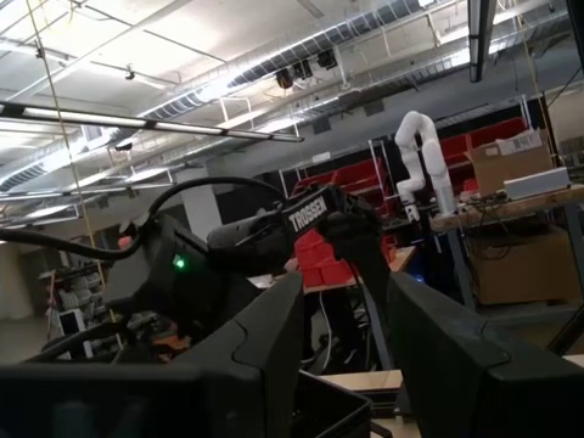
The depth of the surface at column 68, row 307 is 11.8 ft.
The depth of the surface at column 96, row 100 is 14.8 ft.
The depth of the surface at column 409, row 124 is 7.4 ft.
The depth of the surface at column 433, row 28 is 14.7 ft.
